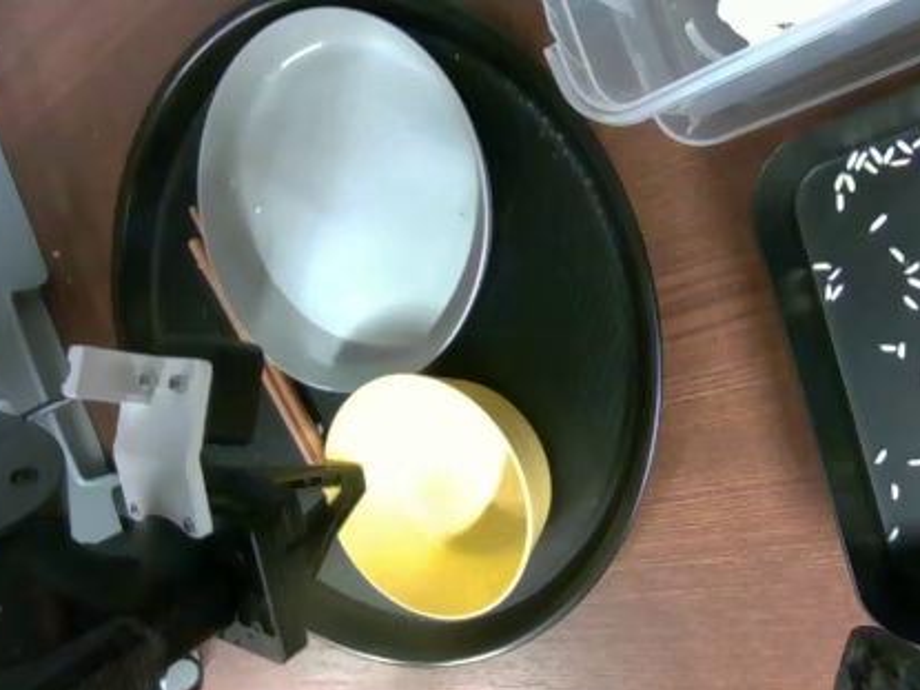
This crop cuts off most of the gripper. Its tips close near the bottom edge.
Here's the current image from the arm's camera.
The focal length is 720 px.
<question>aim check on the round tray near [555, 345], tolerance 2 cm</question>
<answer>No.</answer>
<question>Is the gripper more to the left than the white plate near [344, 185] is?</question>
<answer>No.</answer>
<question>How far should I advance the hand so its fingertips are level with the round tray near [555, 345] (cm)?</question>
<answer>Approximately 24.7 cm.</answer>
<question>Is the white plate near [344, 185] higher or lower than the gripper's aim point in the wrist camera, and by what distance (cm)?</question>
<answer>1.6 cm up.</answer>
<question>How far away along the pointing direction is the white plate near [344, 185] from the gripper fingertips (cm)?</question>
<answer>Approximately 31.6 cm.</answer>
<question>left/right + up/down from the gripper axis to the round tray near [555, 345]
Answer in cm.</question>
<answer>2.8 cm right and 4.7 cm down.</answer>
